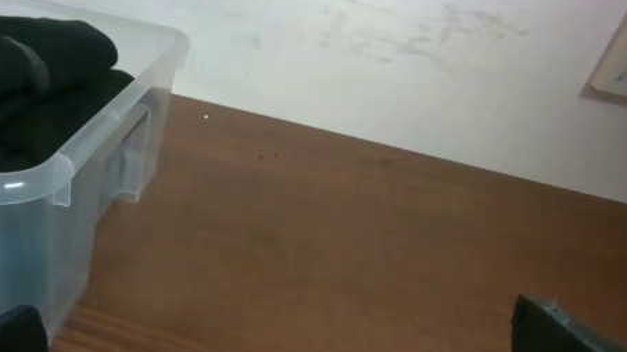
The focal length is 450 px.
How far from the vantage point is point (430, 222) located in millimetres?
502

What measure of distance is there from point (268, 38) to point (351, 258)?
319 mm

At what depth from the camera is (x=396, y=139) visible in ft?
2.120

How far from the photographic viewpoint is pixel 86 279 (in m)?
0.300

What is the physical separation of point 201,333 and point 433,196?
34.6cm

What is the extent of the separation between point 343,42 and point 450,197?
9.18 inches

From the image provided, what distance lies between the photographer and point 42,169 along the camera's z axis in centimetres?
18.0

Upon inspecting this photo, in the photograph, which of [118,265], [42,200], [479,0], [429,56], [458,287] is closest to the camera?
[42,200]

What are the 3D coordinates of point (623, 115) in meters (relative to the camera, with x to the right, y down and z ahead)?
(0.387, -0.077, 0.610)

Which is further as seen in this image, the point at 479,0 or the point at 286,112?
the point at 286,112

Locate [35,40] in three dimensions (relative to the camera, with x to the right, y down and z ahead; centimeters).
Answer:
(-16.8, -8.2, 25.1)

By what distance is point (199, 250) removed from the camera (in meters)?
0.364

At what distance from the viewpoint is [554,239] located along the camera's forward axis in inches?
21.31

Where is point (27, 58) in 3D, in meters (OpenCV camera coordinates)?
(-0.160, -0.066, 0.232)

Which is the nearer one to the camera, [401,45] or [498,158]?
[401,45]

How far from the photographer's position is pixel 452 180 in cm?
60.3

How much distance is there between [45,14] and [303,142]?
1.083ft

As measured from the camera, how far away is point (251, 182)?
0.478 metres

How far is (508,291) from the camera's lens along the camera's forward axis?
432mm

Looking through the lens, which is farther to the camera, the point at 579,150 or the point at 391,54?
the point at 579,150

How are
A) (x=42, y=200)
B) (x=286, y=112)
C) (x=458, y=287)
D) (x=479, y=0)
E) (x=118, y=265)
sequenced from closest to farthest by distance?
(x=42, y=200) < (x=118, y=265) < (x=458, y=287) < (x=479, y=0) < (x=286, y=112)

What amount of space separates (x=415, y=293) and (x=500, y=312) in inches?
2.93

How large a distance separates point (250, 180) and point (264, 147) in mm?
84
